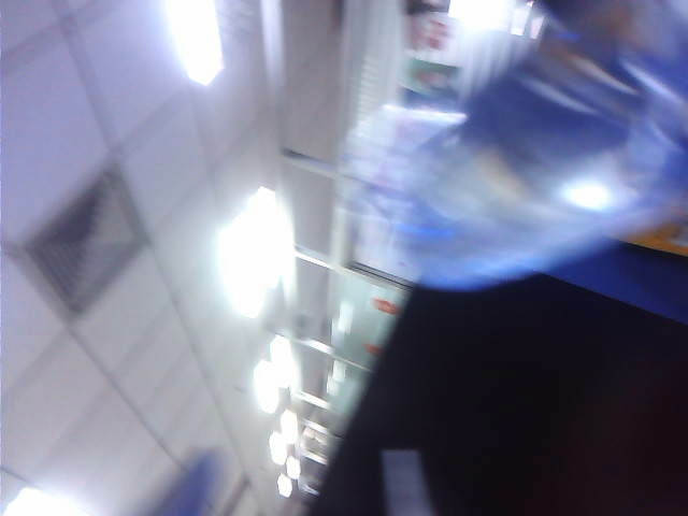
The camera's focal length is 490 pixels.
Check if the surface at (359, 305) is closer to camera than the surface at (625, 463). Answer: nope
Does the surface at (454, 473) appear closer to the camera than the surface at (472, 309) in this picture? Answer: yep
Checking: how far is the surface at (643, 272) from my camera right now? Answer in a sentence. Answer: The camera's distance to the surface at (643, 272) comes out to 28.1 inches.
